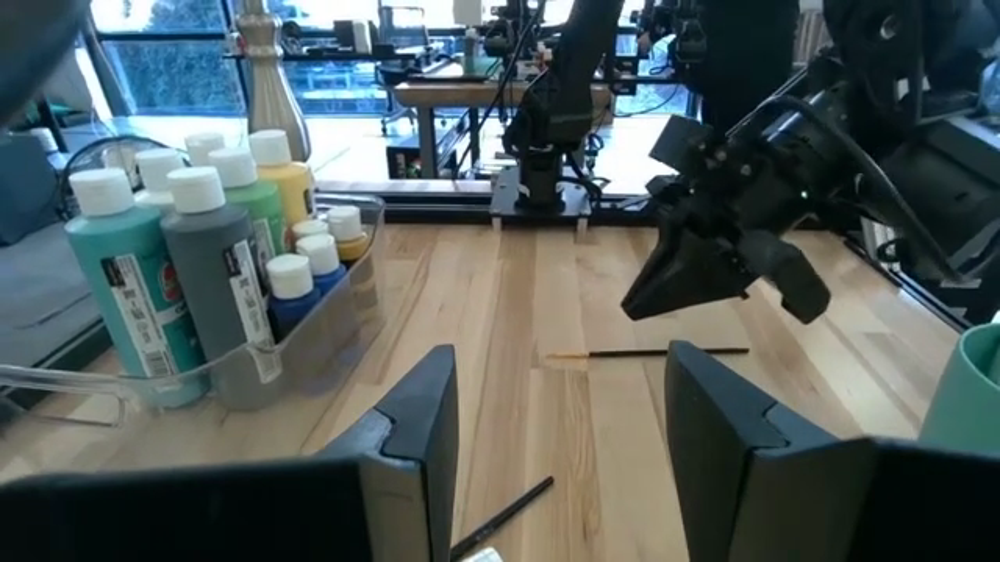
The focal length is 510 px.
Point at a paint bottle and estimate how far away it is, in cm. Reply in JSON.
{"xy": [116, 236], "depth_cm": 29.5}
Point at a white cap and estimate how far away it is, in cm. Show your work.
Position in the image: (196, 188)
Edge pixels: (173, 194), (218, 184)
Span in the image = sqrt((218 - 173)^2 + (194 - 184)^2) = 46 px
Physical span: about 2.6 cm
Distance from the camera = focal length * physical span / span in the image = 510 * 2.6 / 46 = 28.8 cm
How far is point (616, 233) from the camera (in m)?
0.62
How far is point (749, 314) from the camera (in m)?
0.46
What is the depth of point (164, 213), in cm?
31.4
